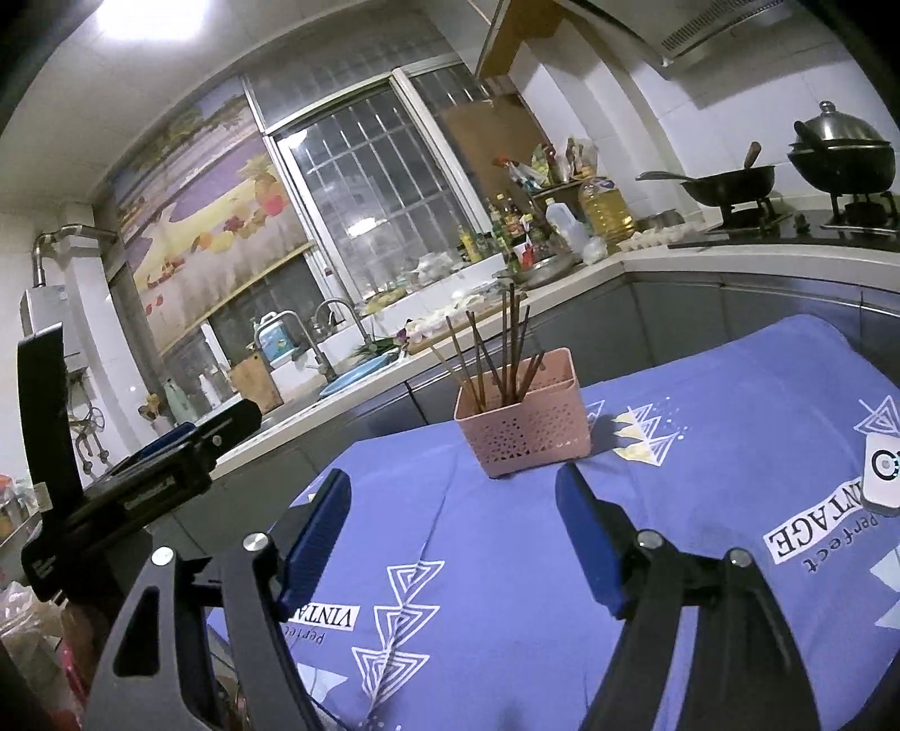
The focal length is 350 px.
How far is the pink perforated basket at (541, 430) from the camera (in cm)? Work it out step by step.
Actual size ≈ 15.8 cm
Edge pixels: (462, 431), (581, 400)
Size in the image = √((581 − 462)² + (431 − 400)²) = 123 px
Depth = focal length × actual size ÷ size in the image = 350 × 15.8 ÷ 123 = 45.0 cm
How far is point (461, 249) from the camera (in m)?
1.435
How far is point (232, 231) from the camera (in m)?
1.271
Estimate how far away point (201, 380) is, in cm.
140.3
